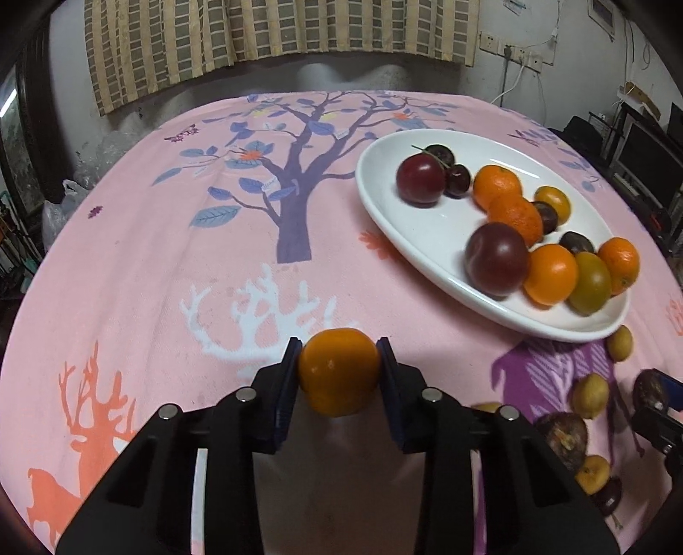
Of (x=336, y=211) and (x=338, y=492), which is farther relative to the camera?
(x=336, y=211)

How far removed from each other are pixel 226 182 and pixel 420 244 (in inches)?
7.58

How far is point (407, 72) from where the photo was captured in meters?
0.711

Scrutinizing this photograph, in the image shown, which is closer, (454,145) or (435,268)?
(435,268)

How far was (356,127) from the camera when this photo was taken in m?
0.302

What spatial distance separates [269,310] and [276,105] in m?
0.401

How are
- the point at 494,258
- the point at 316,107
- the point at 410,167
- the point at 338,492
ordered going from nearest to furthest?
the point at 338,492, the point at 494,258, the point at 410,167, the point at 316,107

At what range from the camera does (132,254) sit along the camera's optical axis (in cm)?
17.0

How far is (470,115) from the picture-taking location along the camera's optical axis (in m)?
0.385

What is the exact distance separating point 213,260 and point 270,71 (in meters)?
0.898

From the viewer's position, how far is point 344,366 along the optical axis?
0.095m

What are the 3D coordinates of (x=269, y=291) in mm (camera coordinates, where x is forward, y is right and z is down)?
(153, -41, 6)

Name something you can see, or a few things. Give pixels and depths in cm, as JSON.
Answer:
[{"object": "white plate", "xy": [410, 222], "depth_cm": 17.9}, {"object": "pink counter", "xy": [171, 265], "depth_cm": 16.3}]

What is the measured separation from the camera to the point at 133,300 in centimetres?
14.3

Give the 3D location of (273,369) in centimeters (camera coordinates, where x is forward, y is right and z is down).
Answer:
(9.5, -2.5, 3.4)

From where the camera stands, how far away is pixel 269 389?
0.272 feet

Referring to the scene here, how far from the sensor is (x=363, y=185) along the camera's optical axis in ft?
0.518

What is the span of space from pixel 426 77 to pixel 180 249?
102.4 cm
